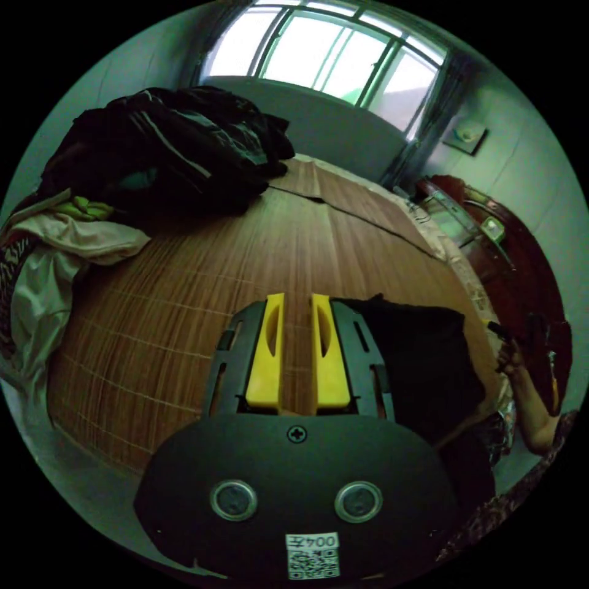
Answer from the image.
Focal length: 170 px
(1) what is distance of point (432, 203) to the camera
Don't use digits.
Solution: One hundred six centimetres
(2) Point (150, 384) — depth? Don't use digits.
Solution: Fourteen centimetres
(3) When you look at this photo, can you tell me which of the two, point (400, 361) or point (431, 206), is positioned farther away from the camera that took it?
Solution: Point (431, 206)
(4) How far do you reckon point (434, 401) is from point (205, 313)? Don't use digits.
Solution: Forty-two centimetres
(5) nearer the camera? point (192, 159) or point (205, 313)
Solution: Point (205, 313)
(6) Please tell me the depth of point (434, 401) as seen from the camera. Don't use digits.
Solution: Twenty-two centimetres
